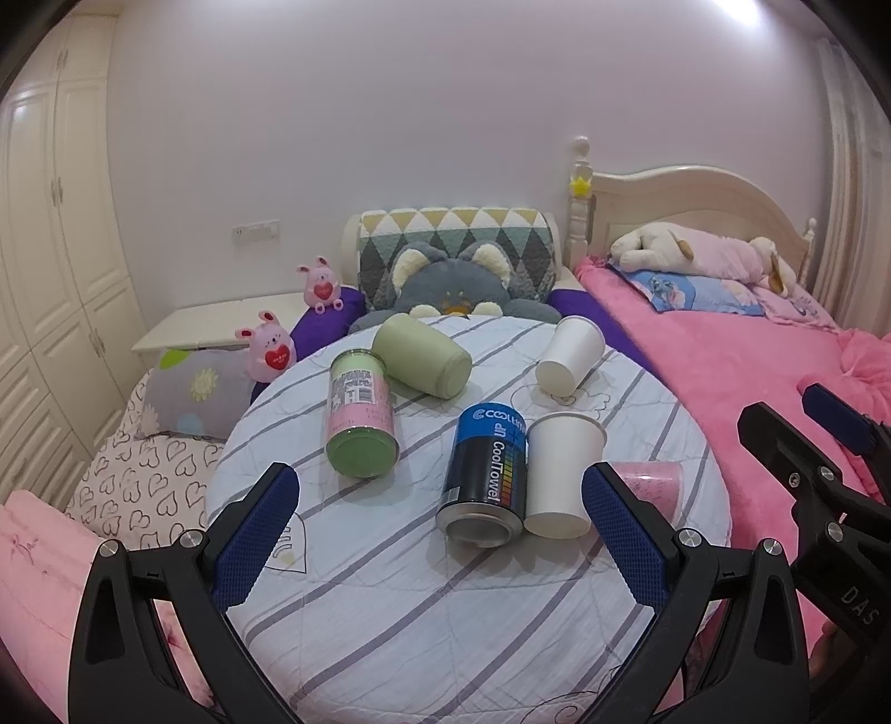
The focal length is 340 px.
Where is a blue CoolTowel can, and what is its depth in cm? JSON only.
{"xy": [488, 479], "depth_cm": 23.1}
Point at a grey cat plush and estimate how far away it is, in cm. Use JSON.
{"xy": [451, 279], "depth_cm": 98.3}
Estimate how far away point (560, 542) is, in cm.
23.8
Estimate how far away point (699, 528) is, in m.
0.215
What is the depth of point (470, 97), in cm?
92.5
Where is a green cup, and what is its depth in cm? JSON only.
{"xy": [421, 362], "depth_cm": 38.0}
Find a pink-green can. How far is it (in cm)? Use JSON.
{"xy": [362, 424], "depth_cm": 27.7}
